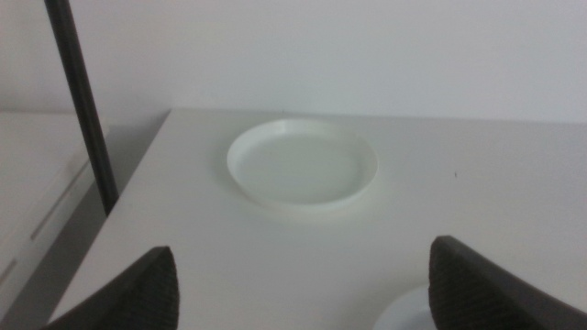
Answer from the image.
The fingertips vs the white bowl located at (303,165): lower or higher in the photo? lower
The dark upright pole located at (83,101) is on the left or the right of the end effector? left
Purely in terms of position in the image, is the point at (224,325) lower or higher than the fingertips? lower
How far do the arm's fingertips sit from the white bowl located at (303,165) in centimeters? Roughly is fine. 42
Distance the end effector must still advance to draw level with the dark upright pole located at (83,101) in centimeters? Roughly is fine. 30
